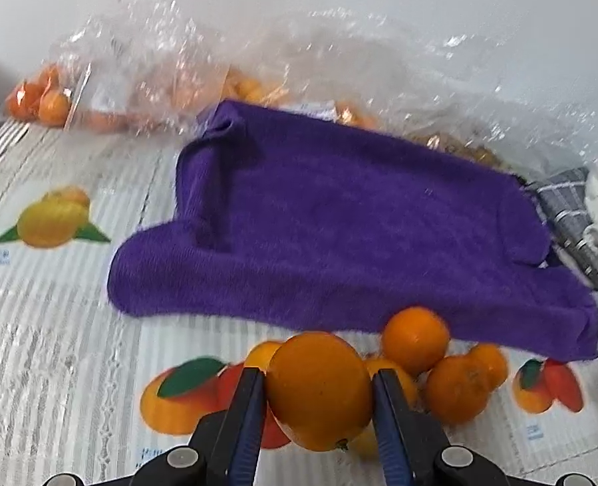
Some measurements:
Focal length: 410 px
How far is point (110, 309) from where the picture was taken (millimeters)?
Answer:
Depth: 223 millimeters.
what's the real distance point (379, 16) to point (376, 97)
Report lengths in millimeters.
Answer:
About 101 millimeters apart.
depth of point (559, 93)
Report lengths in millimeters.
Answer:
Approximately 490 millimeters.
From this vantage point, how far off is point (217, 87) (millimeters)?
Answer:
I'd estimate 358 millimeters.
Say the depth of point (254, 123). Report lengths in millimeters.
Answer:
Its depth is about 372 millimeters.
What distance is point (376, 97) from the camera at (millimeters)?
Answer:
Its depth is about 420 millimeters.
Where along the depth axis is point (400, 97), counting from the camera (millimeters)?
Answer:
423 millimeters from the camera.
